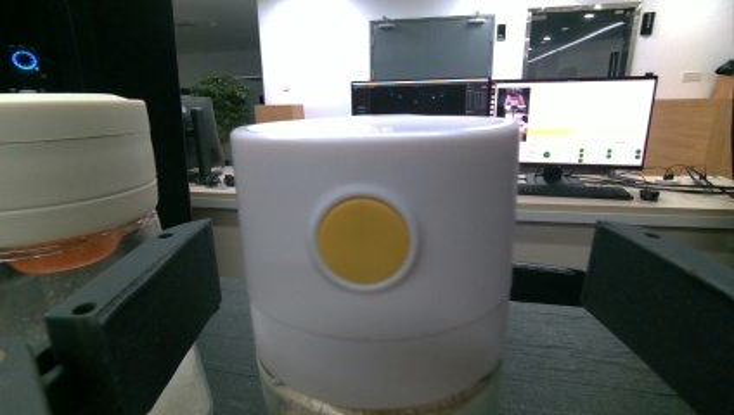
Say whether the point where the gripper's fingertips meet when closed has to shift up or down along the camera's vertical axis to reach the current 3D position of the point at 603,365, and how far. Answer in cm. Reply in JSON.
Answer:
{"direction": "down", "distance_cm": 17.4}

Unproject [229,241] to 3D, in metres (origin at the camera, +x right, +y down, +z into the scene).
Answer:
(-0.558, 0.135, 1.542)

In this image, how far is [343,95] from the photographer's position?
13.486 ft

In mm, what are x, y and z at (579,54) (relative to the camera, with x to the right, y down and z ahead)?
(2010, -1450, 3508)

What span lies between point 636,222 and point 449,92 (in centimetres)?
83.1

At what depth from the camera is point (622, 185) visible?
1.49 m

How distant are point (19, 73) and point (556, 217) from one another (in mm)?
1790

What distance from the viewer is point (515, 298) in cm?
82.9

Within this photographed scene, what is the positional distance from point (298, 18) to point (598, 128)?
3.57 meters

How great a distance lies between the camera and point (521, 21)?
135.16 inches

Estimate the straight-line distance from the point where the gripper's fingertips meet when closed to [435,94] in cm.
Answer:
157.6

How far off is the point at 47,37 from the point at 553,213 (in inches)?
69.93

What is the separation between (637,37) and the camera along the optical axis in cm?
344.2

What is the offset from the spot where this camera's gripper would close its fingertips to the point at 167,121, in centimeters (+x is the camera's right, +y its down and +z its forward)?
(-66.4, -29.5, 112.4)

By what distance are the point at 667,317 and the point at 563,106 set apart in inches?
63.10

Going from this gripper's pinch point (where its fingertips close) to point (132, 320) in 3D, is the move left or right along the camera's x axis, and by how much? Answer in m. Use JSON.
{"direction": "left", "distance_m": 0.048}

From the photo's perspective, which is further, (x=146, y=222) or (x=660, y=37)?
(x=660, y=37)

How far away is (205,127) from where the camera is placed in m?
1.90

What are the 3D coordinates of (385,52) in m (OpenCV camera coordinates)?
(0.201, -1.576, 3.791)

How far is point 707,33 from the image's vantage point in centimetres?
333.0

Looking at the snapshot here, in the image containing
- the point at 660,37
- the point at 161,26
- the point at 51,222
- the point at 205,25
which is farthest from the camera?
the point at 205,25

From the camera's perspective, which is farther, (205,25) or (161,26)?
(205,25)

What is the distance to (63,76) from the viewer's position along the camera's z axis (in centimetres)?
124.2

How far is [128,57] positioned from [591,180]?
181.3 cm

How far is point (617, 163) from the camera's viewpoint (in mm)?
1440

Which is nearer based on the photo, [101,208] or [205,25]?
[101,208]

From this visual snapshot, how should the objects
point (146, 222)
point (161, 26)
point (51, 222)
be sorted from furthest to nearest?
point (161, 26) > point (146, 222) > point (51, 222)
